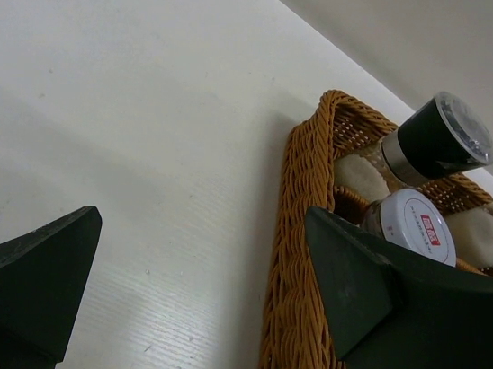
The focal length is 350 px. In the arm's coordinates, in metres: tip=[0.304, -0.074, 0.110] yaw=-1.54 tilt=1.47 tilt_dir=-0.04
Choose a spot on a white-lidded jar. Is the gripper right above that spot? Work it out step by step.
White-lidded jar: pixel (405, 219)
Spot straight below the gripper: (122, 274)
Gap right in the picture ≈ 0.143 m
Gap up in the picture ≈ 0.028 m
Picture right, in the arm's axes = (cos(yaw), sin(yaw)) = (cos(-1.54), sin(-1.54)) = (0.031, -1.000)
Picture up, in the arm's axes = (-sin(yaw), cos(yaw)) = (1.000, 0.031)
Move = gap right × picture right + gap up × picture up = 0.143 × (0.031, -1.000) + 0.028 × (1.000, 0.031) = (0.032, -0.142) m
Target = tip + move = (0.304, -0.074) + (0.032, -0.142) = (0.336, -0.216) m
Length of the move = √(0.032² + (-0.142)²) = 0.146 m
Lined up (within 0.02 m)? 0.146 ≥ 0.02, so no
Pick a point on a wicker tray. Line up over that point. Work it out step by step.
Wicker tray: pixel (297, 354)
Spot straight below the gripper: (122, 274)
Gap right in the picture ≈ 0.098 m
Gap up in the picture ≈ -0.045 m
Picture right, in the arm's axes = (cos(yaw), sin(yaw)) = (cos(-1.54), sin(-1.54)) = (0.031, -1.000)
Picture up, in the arm's axes = (-sin(yaw), cos(yaw)) = (1.000, 0.031)
Move = gap right × picture right + gap up × picture up = 0.098 × (0.031, -1.000) + (-0.045) × (1.000, 0.031) = (-0.042, -0.099) m
Target = tip + move = (0.304, -0.074) + (-0.042, -0.099) = (0.262, -0.173) m
Length of the move = √((-0.042)² + (-0.099)²) = 0.108 m
Lined up already (within 0.02 m)? 0.108 ≥ 0.02, so no
